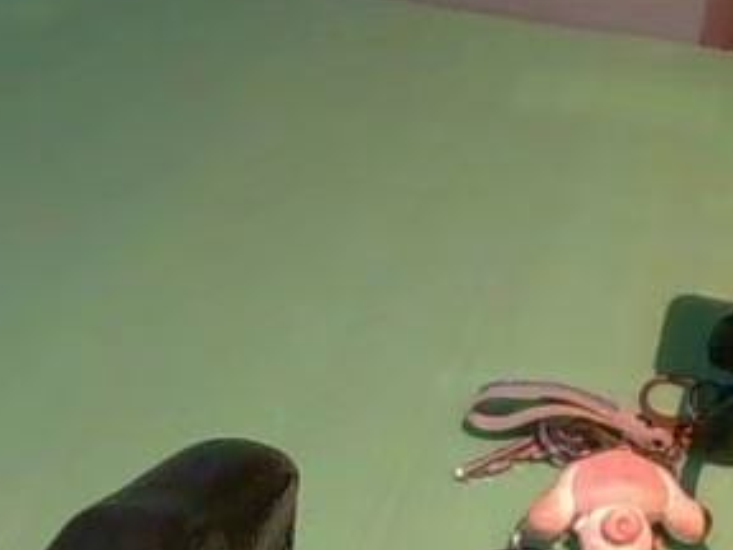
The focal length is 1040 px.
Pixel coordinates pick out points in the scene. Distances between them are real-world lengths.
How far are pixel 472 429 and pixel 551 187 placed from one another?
0.134 m

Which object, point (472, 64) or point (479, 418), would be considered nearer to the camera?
point (479, 418)

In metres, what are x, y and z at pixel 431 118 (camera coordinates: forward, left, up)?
(0.461, -0.030, 0.067)

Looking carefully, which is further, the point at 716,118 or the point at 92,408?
the point at 716,118

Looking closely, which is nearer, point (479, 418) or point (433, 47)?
point (479, 418)

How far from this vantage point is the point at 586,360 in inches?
13.64

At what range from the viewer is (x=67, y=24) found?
0.533 m

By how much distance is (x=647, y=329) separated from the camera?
14.09 inches

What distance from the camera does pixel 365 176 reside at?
430 millimetres

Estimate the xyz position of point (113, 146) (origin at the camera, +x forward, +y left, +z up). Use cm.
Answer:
(45.4, 10.1, 5.1)

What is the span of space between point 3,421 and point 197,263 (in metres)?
0.089

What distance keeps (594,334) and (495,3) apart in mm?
268

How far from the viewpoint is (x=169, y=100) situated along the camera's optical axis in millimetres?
480

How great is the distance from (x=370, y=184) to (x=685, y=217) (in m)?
0.126

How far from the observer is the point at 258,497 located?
0.090 metres

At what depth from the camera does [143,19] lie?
0.534 meters

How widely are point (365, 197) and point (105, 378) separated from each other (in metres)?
0.125

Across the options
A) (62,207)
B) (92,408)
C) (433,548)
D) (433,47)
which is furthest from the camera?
(433,47)

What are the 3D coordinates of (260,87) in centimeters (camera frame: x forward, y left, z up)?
(48.5, 4.4, 8.1)

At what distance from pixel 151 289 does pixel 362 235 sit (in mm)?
78

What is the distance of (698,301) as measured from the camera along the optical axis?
0.367 m

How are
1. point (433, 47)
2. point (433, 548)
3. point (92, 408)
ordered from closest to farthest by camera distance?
1. point (433, 548)
2. point (92, 408)
3. point (433, 47)

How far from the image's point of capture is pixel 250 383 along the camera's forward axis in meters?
0.346
